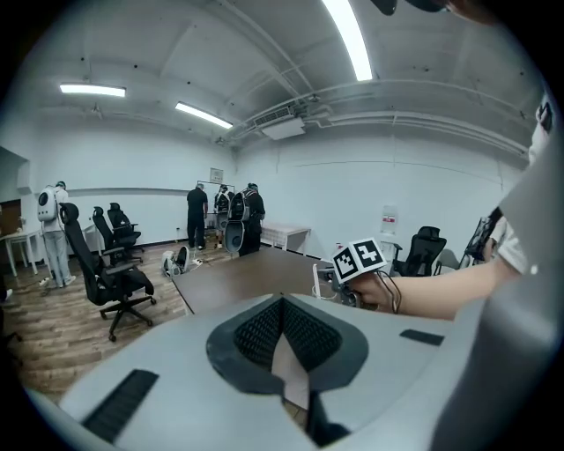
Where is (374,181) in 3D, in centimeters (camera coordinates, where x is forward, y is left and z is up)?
(220.6, -178.2, 86.8)

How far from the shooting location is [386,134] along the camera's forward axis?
74.77 inches

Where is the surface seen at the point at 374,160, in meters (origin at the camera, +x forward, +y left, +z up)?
(2.134, -1.816, 1.290)

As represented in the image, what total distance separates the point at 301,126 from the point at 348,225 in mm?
2366

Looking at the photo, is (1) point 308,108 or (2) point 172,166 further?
(2) point 172,166

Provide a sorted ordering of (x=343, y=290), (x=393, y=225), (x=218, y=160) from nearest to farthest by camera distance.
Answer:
(x=343, y=290) → (x=393, y=225) → (x=218, y=160)

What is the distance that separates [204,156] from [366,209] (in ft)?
15.274

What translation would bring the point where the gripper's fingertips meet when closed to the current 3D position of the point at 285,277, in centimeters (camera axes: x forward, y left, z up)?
(71.8, -1.3, -27.9)

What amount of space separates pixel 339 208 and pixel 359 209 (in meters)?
0.417

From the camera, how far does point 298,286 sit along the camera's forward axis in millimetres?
740

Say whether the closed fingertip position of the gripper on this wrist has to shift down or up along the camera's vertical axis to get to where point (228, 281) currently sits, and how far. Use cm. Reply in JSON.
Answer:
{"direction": "down", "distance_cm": 26.6}

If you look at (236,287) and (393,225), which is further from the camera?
(393,225)

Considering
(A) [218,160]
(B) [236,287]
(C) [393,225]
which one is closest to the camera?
(B) [236,287]

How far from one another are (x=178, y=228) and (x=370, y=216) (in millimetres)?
4979

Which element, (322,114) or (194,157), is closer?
(322,114)

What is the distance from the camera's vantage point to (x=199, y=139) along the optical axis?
3.261 metres

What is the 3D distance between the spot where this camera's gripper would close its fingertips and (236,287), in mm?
671

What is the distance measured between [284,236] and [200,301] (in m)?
1.826

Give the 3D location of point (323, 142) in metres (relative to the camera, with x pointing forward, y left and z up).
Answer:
(2.681, -0.961, 1.941)

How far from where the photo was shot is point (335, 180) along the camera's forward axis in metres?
2.655

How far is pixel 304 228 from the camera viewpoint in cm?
296.3

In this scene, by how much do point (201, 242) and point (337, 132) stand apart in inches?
167.69

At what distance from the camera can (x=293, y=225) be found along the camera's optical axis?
3407 millimetres

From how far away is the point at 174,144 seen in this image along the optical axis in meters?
2.734

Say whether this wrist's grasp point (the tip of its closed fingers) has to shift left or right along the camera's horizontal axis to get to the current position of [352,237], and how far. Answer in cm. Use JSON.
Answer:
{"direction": "right", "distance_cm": 146.5}

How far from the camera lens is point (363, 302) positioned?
273mm

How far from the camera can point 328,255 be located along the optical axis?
292.8cm
